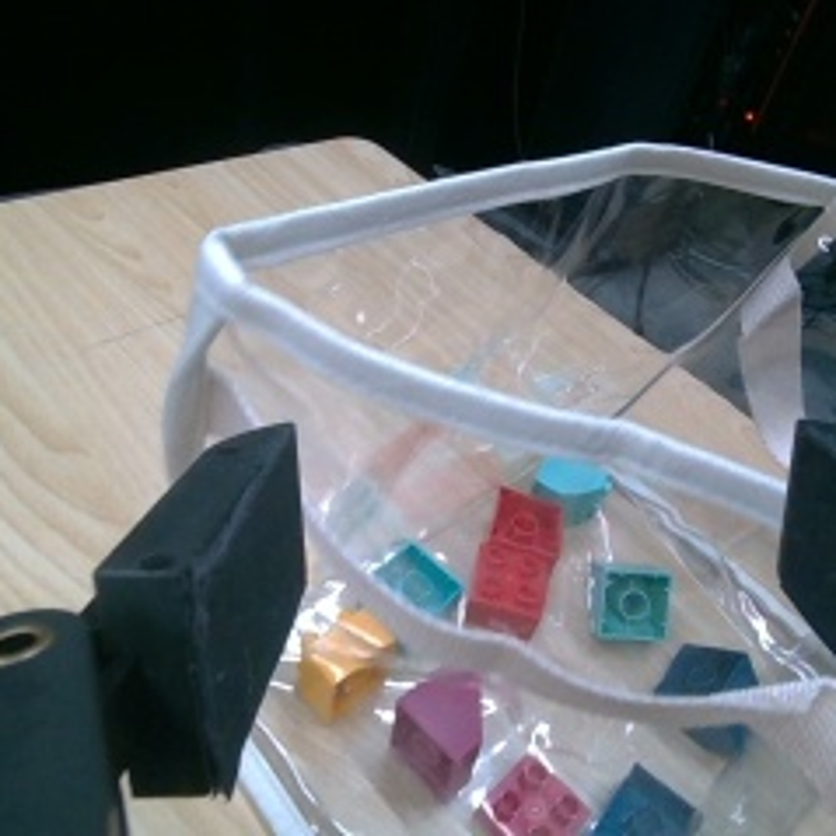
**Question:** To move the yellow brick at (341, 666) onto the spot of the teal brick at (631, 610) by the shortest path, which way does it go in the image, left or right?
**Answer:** right

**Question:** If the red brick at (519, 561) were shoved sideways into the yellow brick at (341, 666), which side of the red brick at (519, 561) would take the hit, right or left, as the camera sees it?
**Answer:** left

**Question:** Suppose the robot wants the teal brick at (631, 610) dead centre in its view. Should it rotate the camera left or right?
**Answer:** right

